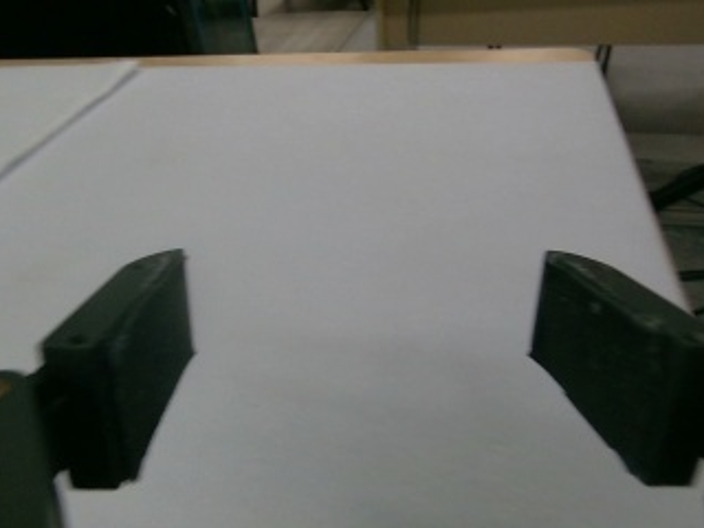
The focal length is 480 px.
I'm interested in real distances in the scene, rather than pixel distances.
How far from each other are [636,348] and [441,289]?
0.132 metres

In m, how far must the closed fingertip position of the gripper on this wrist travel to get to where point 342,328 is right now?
0.082

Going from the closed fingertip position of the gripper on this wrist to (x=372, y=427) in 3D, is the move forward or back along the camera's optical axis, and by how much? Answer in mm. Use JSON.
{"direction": "forward", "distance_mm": 45}

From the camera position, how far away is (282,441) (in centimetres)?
15.7

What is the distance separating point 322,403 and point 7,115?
0.421m

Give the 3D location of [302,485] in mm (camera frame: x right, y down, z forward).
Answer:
(-15, 68, 146)

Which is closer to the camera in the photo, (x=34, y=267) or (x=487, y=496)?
(x=487, y=496)

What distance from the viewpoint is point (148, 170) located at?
0.306 meters

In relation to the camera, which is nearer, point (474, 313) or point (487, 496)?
point (487, 496)

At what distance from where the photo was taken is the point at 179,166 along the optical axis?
0.307 m

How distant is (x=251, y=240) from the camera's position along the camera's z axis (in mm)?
242

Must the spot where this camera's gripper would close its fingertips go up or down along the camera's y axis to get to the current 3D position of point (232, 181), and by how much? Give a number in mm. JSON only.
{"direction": "up", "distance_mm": 56}

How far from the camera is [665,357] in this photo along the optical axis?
6.6 cm

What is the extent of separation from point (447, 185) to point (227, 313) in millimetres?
135

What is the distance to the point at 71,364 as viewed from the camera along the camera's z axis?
0.064m

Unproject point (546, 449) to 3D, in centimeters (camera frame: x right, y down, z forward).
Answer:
(5.9, 5.7, 14.7)

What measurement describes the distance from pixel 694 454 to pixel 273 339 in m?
0.147

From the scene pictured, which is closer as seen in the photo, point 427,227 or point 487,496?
point 487,496

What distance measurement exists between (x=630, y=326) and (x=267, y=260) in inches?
6.98

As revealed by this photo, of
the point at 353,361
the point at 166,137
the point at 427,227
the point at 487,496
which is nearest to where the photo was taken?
the point at 487,496

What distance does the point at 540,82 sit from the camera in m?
0.351

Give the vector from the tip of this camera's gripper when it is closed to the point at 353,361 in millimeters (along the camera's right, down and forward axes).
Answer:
(-5, 30, 67)

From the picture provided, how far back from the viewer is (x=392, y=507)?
138 mm

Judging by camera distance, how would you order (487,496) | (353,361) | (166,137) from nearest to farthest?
(487,496), (353,361), (166,137)

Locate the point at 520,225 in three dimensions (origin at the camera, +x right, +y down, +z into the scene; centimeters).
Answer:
(8.0, -1.8, 23.0)

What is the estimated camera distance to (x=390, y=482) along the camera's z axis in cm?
14.4

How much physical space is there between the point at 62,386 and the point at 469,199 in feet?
0.710
